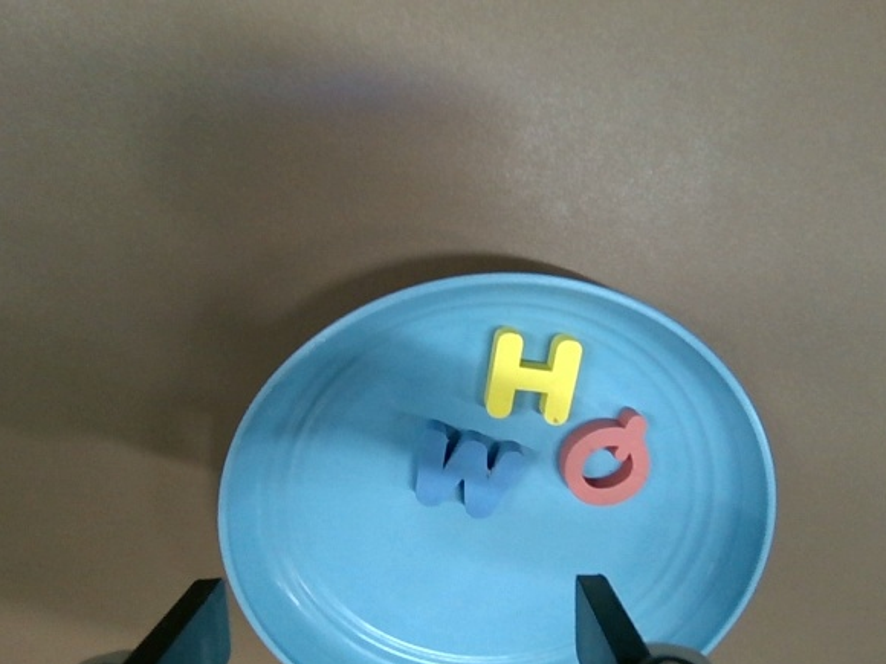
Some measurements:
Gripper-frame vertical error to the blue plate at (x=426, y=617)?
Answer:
53 mm down.
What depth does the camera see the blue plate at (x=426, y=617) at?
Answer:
244 mm.
